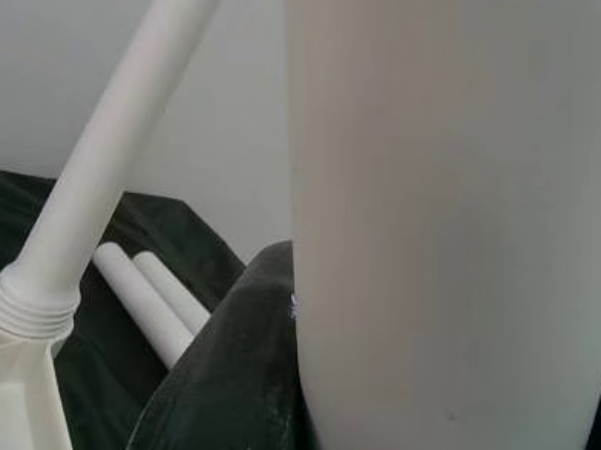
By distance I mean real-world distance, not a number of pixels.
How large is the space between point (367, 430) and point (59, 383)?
1.449 feet

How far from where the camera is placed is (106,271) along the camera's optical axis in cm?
57.6

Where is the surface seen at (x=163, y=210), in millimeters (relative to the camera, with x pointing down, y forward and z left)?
(-19, 794, 169)

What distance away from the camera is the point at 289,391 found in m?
0.060

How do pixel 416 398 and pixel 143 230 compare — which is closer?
pixel 416 398

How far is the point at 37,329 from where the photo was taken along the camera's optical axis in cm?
40.7

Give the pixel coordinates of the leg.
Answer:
[485,228]

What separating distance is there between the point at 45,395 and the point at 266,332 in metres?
0.374

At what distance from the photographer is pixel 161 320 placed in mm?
530

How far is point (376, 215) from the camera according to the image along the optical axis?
52 millimetres

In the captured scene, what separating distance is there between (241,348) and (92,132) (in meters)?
0.345

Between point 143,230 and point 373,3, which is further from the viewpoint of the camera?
point 143,230

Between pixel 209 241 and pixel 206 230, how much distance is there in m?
0.022

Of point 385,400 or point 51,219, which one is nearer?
point 385,400

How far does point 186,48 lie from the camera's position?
1.215 feet

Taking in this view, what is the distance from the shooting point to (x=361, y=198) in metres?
0.053

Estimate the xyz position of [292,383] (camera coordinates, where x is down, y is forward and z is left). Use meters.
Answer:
(0.015, 0.061, 0.001)

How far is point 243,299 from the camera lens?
0.229 feet
